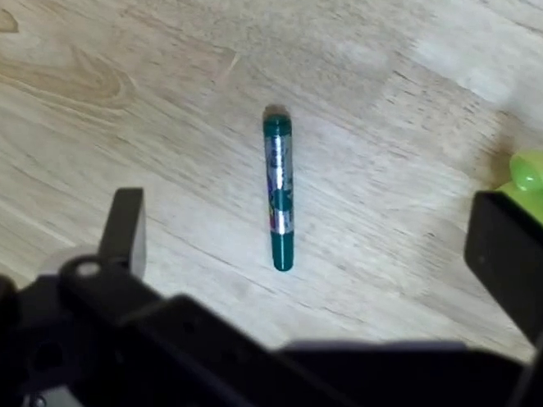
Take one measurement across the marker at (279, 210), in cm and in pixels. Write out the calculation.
Actual size ~ 12.2 cm
Opposite edges: (276, 105), (281, 270)
Apparent size = sqrt((281 - 276)**2 + (270 - 105)**2) = 165 px
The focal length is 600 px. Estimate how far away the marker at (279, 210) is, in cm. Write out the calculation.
Distance from the camera = focal length * actual size / apparent size = 600 * 12.2 / 165 = 44.4 cm
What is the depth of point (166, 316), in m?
0.093
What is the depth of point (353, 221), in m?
0.444
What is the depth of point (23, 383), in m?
0.113
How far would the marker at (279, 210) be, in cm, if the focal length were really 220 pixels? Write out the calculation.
Distance from the camera = focal length * actual size / apparent size = 220 * 12.2 / 165 = 16.3 cm
